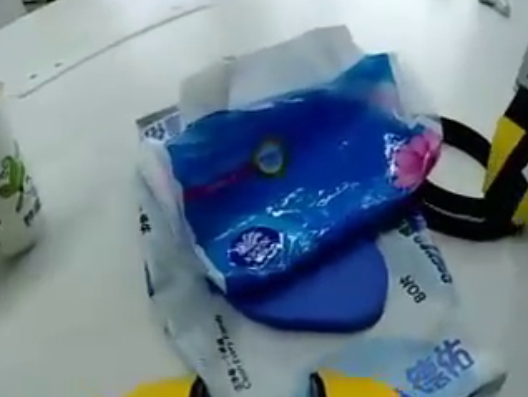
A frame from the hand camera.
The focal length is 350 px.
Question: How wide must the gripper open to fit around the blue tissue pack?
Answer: about 7.3 cm

